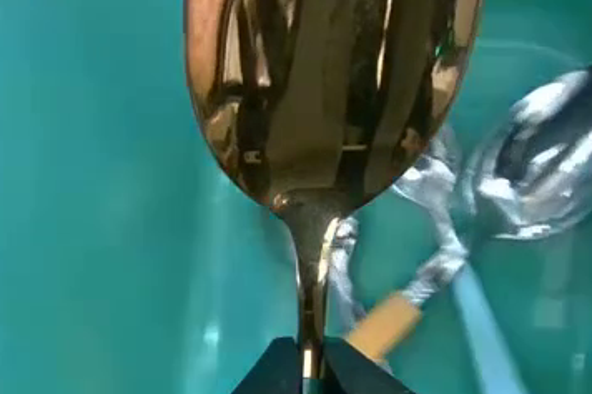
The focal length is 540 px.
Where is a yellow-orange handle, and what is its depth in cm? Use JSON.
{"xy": [389, 321], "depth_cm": 18.9}
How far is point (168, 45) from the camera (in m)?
0.188
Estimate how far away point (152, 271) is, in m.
0.204
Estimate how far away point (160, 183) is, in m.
0.202
